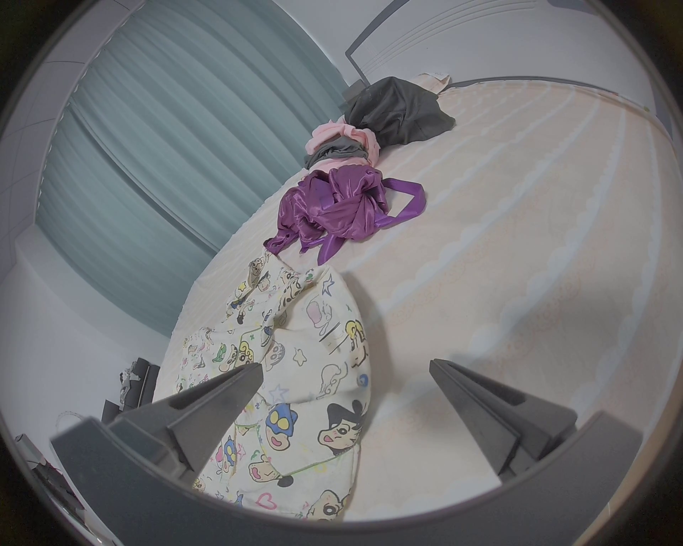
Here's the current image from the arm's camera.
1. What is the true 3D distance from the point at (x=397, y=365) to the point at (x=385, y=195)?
247 mm
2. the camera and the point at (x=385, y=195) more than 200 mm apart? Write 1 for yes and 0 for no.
1
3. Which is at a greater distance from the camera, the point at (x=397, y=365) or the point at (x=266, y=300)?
the point at (x=266, y=300)
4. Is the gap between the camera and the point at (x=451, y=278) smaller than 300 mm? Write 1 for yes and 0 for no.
1
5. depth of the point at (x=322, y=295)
201 mm
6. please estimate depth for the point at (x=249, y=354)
234 mm
